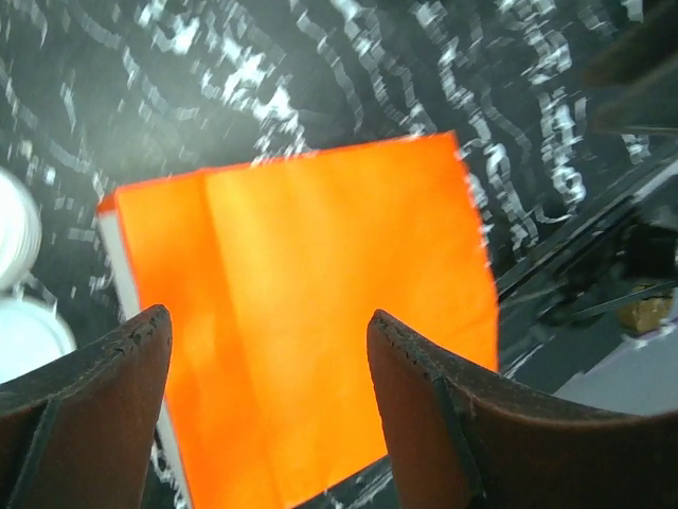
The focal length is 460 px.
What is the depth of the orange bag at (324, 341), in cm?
29.7
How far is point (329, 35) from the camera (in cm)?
36.1
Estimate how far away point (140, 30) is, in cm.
32.1
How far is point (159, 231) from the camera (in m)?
0.236
